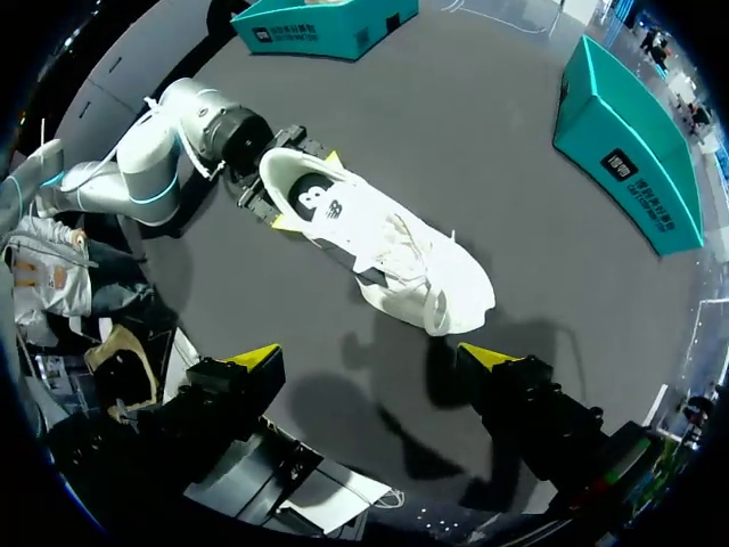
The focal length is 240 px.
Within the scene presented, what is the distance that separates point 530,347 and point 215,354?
47.8 centimetres

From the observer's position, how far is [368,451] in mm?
272

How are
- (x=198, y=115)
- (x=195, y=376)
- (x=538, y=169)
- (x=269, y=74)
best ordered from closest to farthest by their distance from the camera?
(x=195, y=376) < (x=198, y=115) < (x=538, y=169) < (x=269, y=74)

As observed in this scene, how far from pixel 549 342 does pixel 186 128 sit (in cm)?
60.2

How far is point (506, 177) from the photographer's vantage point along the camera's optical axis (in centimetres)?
28.8

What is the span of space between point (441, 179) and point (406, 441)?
1.200 feet

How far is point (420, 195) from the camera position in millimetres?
304

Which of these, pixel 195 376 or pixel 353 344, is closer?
pixel 195 376

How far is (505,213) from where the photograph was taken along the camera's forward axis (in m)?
0.283

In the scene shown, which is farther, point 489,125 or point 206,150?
point 489,125

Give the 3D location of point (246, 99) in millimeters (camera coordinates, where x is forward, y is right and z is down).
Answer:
(389, -268, -354)

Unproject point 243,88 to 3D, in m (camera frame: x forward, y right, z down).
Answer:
(0.400, -0.297, -0.408)

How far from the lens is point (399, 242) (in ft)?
0.685

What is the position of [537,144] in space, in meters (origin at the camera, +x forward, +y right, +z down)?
(0.283, 0.267, -0.188)

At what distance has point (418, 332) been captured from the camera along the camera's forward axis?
0.285 meters

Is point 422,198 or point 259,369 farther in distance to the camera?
point 422,198

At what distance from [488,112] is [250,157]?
1.181 ft

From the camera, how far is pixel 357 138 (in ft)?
1.081

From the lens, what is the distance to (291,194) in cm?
28.5

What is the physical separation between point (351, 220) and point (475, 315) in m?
0.151

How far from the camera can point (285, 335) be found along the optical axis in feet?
1.016

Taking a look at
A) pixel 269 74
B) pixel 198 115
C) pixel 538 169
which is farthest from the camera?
pixel 269 74

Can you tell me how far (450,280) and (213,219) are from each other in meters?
0.385
